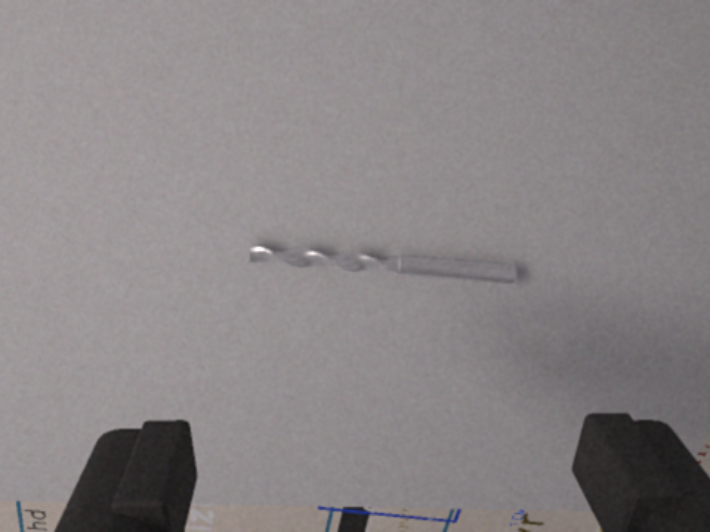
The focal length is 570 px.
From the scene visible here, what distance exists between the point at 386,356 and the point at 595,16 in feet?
0.36

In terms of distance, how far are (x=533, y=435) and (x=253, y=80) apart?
14.7 cm

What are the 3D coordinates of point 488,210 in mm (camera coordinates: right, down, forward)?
(37, -15, 160)

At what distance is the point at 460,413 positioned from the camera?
7.61 inches

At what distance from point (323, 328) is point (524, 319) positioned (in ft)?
0.20

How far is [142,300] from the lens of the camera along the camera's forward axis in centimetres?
16.8

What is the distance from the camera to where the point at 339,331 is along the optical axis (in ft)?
0.58

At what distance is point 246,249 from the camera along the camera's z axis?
162 mm

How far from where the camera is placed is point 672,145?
154 mm

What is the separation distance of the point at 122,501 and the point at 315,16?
0.11 m

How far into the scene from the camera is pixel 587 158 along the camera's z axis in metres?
0.15

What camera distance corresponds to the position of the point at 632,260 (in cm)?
16.9

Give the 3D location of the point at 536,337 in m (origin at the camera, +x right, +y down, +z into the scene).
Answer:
(0.056, 0.022, 0.180)

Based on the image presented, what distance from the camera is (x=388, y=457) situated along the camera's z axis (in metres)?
0.20

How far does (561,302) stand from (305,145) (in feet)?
0.29

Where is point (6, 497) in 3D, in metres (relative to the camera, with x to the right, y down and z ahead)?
(-0.126, 0.084, 0.203)

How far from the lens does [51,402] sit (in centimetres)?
18.4
